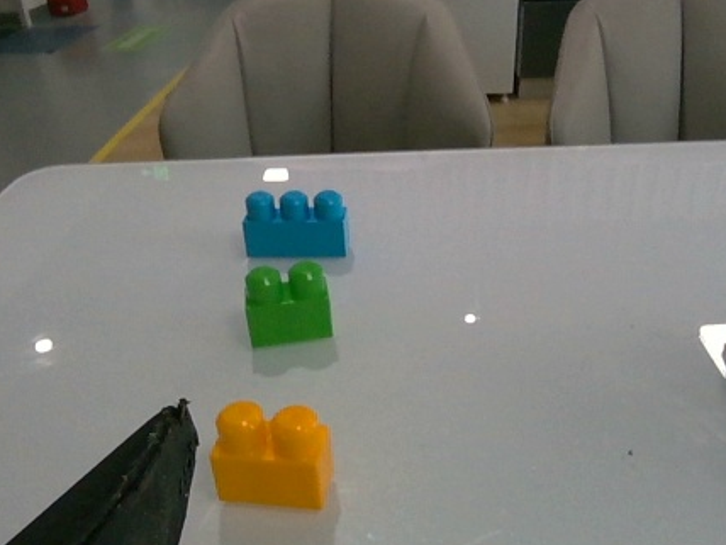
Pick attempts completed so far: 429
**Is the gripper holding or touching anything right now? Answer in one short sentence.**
The gripper does not appear to be holding or touching anything.

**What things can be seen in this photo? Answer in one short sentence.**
There are three toy bricks on a white table, a dark gripper finger, part of a white object at the right edge, and grey chairs behind.

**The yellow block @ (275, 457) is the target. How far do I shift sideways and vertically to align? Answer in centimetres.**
Move 7.2cm to the left and 22.0cm down to align with the yellow block @ (275, 457).

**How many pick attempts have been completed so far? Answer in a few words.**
429 pick attempts

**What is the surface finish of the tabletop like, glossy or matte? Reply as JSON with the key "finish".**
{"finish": "glossy"}

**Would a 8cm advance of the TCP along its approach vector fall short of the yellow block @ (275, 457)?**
yes

